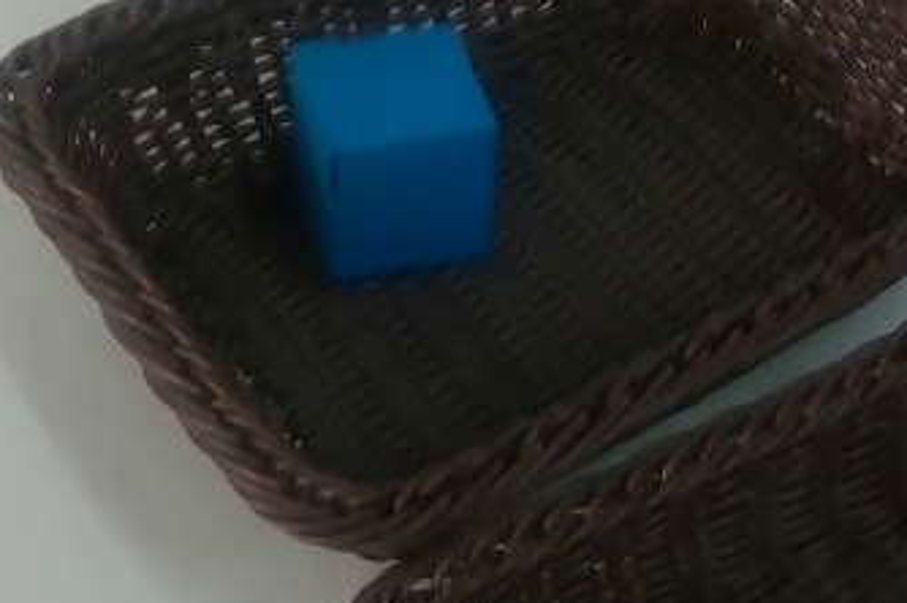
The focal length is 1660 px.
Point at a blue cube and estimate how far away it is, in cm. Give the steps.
Location: (397, 123)
Edge pixels: (384, 32), (413, 270)
Size in the image = √((413 - 384)² + (270 - 32)²) = 240 px
Real size ≈ 6.9 cm
Distance from the camera = focal length · real size / size in the image = 1660 · 6.9 / 240 = 47.7 cm
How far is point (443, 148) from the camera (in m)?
0.467
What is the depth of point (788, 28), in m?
0.561
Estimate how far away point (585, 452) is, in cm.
41.7
